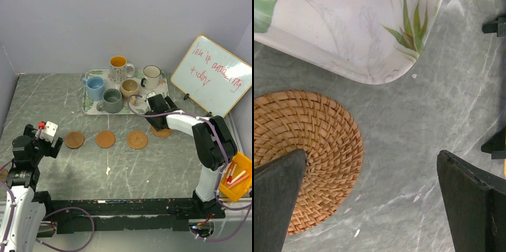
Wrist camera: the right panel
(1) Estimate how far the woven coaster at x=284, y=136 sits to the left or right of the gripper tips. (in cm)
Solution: left by 5.5
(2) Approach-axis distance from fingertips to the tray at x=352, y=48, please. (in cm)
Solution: 5.7
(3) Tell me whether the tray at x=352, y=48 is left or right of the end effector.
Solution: left
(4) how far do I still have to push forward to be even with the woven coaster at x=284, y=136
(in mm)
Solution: 6
